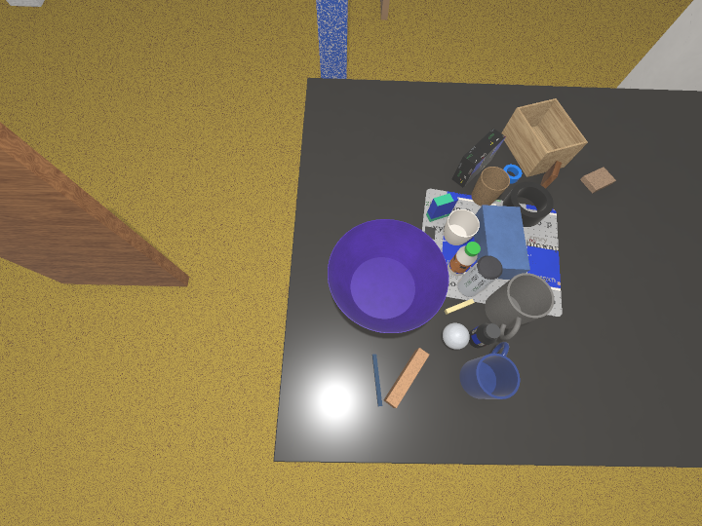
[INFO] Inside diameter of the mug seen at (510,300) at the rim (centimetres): 8.5 cm
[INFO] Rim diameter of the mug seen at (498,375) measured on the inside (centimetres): 7.4 cm
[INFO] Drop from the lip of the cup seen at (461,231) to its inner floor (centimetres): 6.1 cm
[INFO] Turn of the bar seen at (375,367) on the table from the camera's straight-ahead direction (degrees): 9 degrees
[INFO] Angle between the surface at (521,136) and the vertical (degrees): 0 degrees
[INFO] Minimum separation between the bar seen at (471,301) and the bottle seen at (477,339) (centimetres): 5.3 cm
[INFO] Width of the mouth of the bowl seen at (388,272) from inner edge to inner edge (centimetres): 25.3 cm
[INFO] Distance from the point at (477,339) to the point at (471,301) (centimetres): 10.1 cm
